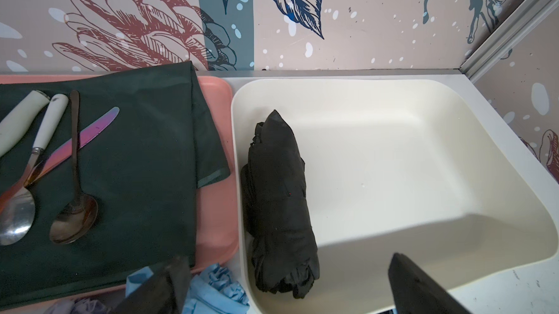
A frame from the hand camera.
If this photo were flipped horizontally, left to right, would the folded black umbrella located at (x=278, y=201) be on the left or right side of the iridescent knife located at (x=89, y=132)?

left

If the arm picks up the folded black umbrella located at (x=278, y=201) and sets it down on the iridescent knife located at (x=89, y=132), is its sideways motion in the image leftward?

yes

